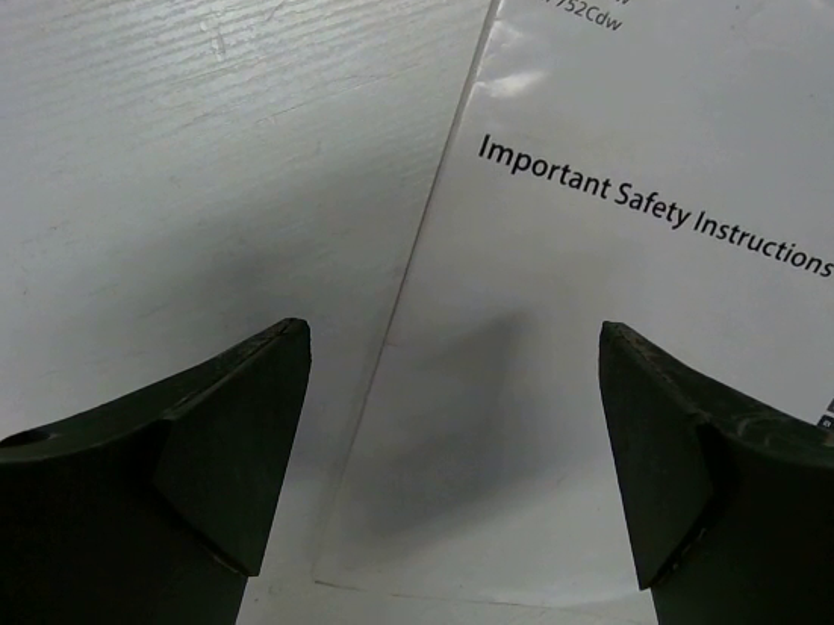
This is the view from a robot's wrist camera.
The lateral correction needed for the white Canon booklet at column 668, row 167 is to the right.
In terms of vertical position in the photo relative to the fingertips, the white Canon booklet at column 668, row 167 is further up.
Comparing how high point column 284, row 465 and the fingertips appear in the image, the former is lower.
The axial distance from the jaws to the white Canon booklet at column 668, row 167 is 7.0 cm.
